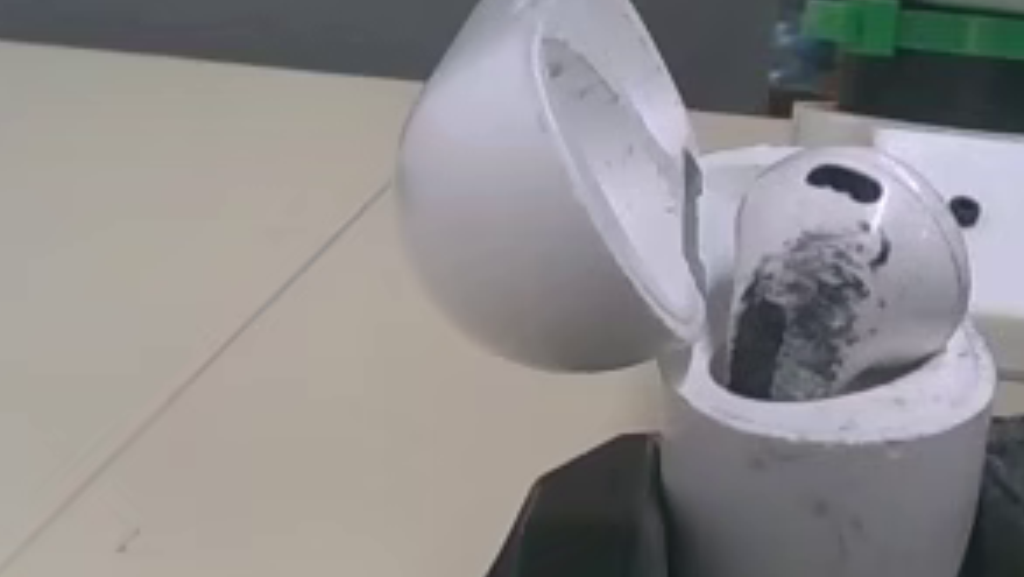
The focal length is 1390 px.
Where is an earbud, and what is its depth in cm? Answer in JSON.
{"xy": [851, 295], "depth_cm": 7.9}
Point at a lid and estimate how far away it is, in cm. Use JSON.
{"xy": [546, 173], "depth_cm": 7.5}
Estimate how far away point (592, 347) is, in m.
0.082
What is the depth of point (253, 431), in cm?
37.8
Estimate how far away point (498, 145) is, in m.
0.076
